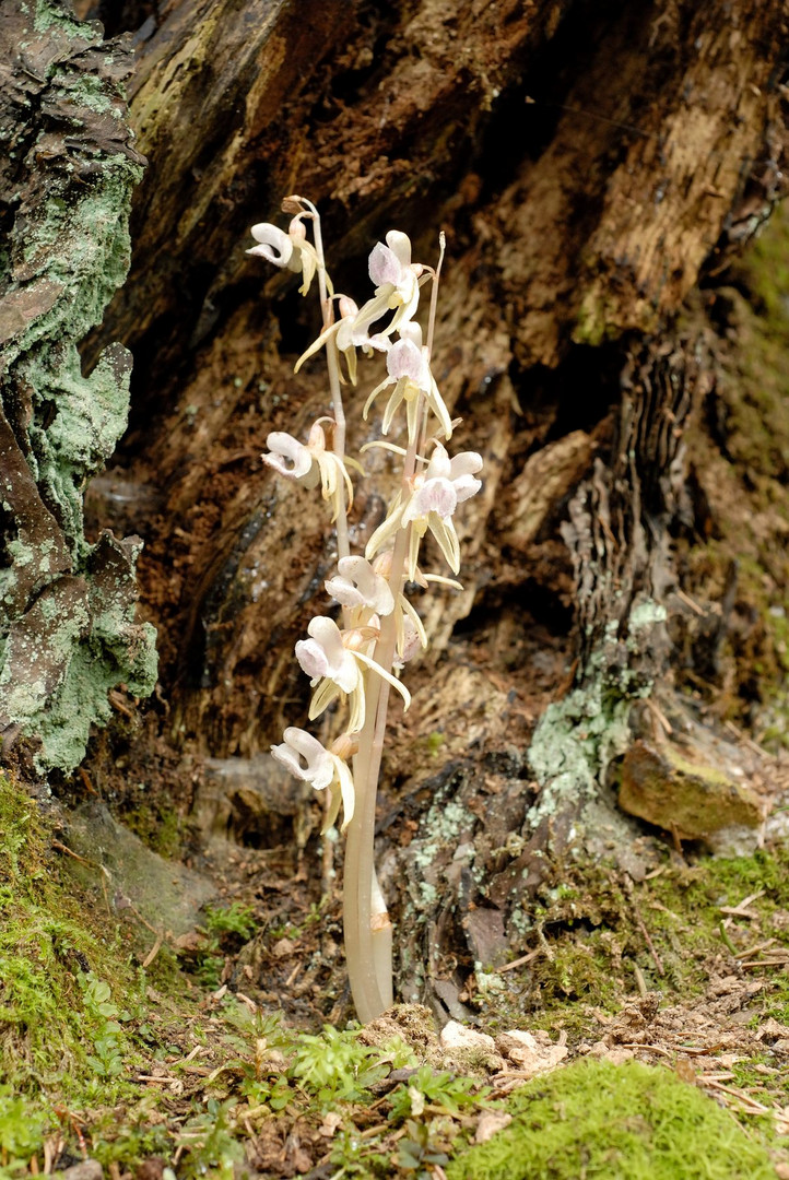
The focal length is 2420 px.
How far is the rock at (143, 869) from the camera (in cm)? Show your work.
Opposite edges: (67, 824), (201, 921)
Physical span: about 3.7 cm
Span in pixels = sqrt((201 - 67)^2 + (921 - 824)^2) = 165 px
Depth = focal length * physical span / span in pixels = 2420 * 3.7 / 165 = 54.3 cm
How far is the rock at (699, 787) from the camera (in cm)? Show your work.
Opposite edges: (623, 760), (756, 827)
Physical span: about 3.5 cm
Span in pixels = sqrt((756 - 623)^2 + (827 - 760)^2) = 149 px
Depth = focal length * physical span / span in pixels = 2420 * 3.5 / 149 = 56.8 cm
